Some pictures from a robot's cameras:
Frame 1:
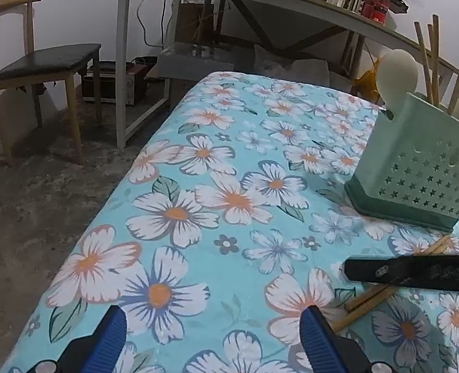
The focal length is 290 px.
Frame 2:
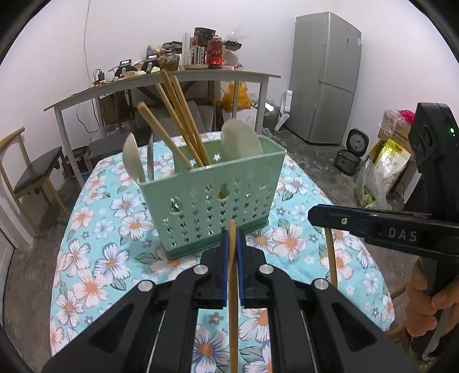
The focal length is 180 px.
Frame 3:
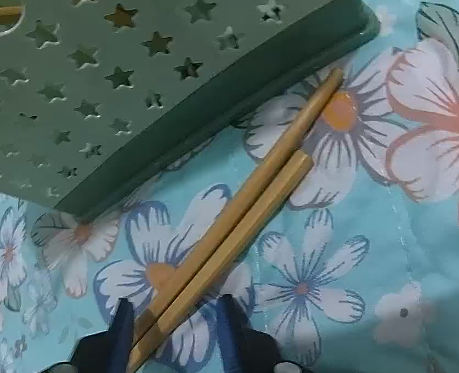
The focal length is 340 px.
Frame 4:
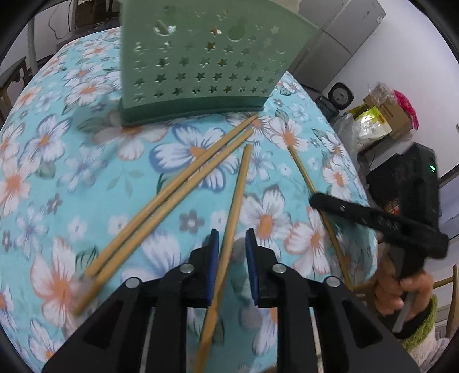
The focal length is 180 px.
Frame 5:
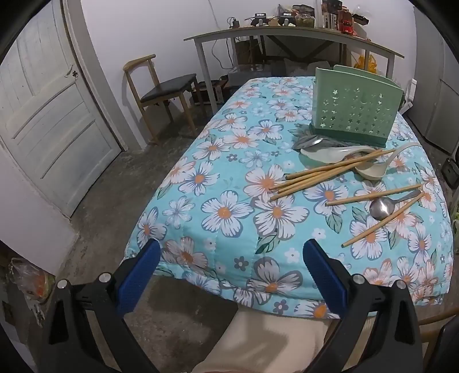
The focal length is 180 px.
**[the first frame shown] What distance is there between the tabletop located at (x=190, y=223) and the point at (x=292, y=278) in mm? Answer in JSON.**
{"value_mm": 88}

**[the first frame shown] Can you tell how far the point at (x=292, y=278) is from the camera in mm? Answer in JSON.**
{"value_mm": 203}

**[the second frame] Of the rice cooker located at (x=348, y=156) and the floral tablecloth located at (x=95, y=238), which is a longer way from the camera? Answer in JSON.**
{"value": "rice cooker"}

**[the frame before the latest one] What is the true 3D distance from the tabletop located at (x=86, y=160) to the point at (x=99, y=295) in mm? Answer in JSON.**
{"value_mm": 104}

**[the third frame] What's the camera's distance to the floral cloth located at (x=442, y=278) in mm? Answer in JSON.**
{"value_mm": 72}

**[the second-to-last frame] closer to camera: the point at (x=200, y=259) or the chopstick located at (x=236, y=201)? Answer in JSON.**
{"value": "point at (x=200, y=259)"}

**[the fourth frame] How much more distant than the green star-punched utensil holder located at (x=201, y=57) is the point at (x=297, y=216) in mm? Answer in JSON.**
{"value_mm": 47}

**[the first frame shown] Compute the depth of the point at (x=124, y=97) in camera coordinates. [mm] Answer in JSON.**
{"value_mm": 1059}

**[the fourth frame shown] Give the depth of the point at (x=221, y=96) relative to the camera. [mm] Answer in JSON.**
{"value_mm": 169}

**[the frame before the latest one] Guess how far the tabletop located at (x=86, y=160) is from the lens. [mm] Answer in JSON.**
{"value_mm": 109}

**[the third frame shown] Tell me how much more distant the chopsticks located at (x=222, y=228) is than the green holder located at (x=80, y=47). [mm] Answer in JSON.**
{"value_mm": 21}

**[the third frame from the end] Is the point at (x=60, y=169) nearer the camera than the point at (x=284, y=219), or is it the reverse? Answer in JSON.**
{"value": "point at (x=284, y=219)"}

